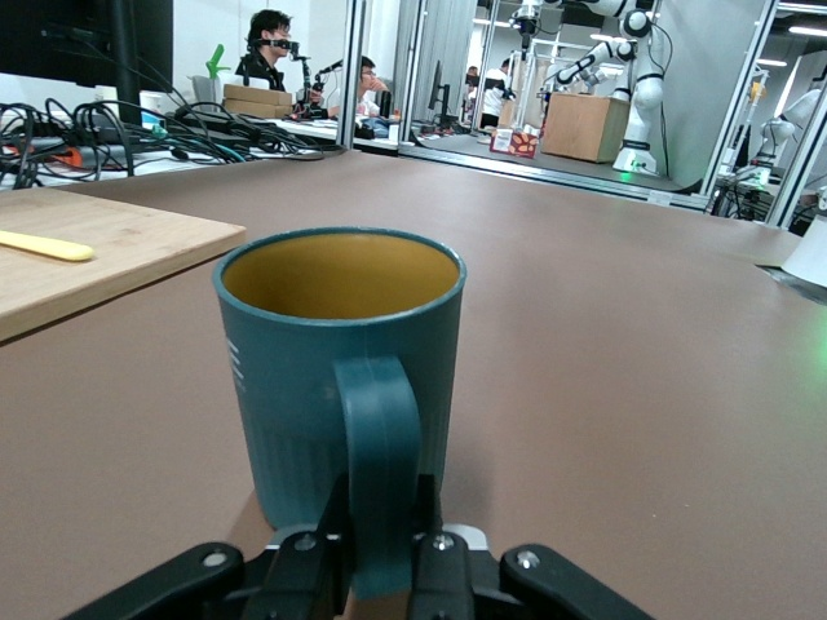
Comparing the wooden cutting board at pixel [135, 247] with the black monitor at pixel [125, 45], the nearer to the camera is the wooden cutting board.
